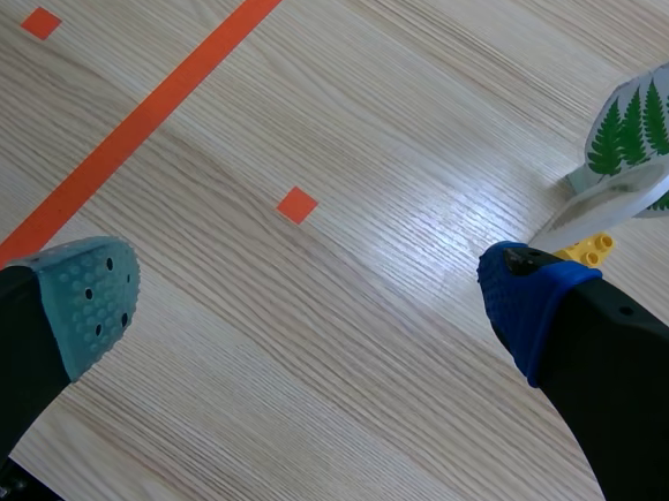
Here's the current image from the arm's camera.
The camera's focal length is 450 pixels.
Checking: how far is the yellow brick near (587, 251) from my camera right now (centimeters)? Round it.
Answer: About 28 centimeters.
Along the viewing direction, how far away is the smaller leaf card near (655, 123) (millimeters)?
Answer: Somewhere near 245 millimeters.
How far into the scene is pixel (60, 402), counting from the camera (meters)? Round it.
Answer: Around 0.26 meters.
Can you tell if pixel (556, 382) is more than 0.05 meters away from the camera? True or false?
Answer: true
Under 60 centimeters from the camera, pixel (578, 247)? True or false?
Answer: true
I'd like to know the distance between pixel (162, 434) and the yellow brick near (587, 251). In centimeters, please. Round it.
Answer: Somewhere around 28 centimeters.
